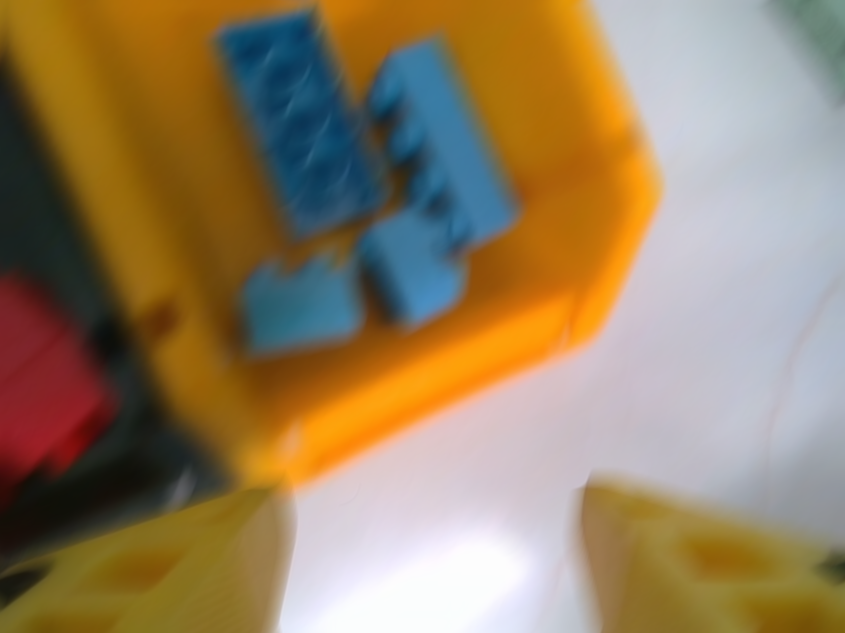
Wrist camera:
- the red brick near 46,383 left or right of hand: left
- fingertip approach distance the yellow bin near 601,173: 7cm
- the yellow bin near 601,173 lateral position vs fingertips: 4cm to the right
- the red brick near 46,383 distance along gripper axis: 4cm
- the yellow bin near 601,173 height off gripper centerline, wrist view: 5cm up
